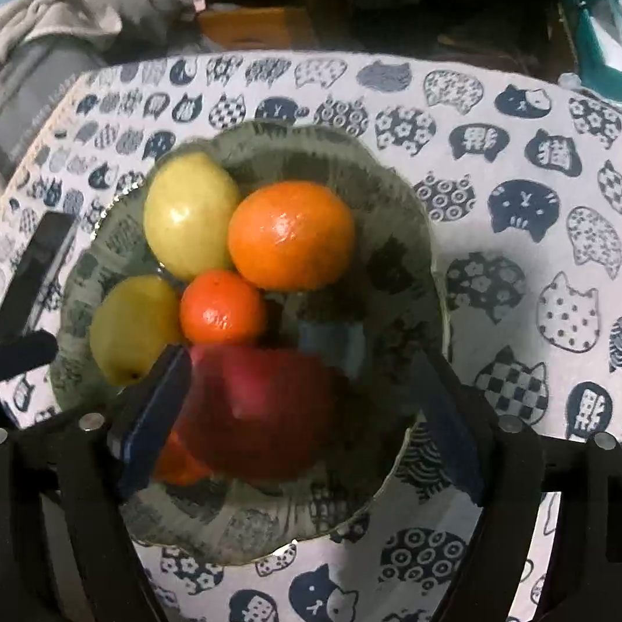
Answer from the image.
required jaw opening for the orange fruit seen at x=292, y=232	6.3 centimeters.
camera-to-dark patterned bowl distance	15.9 centimeters.
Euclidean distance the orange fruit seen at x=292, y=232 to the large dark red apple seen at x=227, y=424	8.7 centimeters.
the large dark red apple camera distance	12.3 centimeters.
